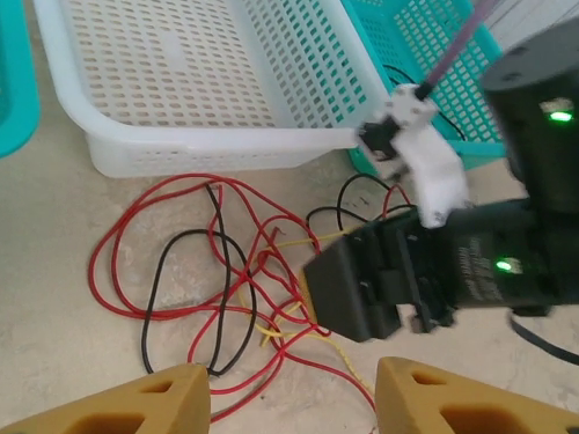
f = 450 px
Depth of pixel x=341, y=83 from the viewer (millimetres)? Just the number.
415
Depth of pixel x=247, y=120 from the viewer (millimetres)? Just the number.
436
Depth of pixel x=67, y=148 from the viewer (millimetres)? Just the number.
337
Depth of pixel x=112, y=73 from the viewer (millimetres)? Just the number.
383
Depth of pixel x=97, y=145 from the viewer (millimetres)? Just the number.
293
Depth of pixel x=137, y=206 from the viewer (millimetres)? Just the number.
342
How far into the scene is pixel x=574, y=53, counting from the camera (millimetres)? Just the number.
158
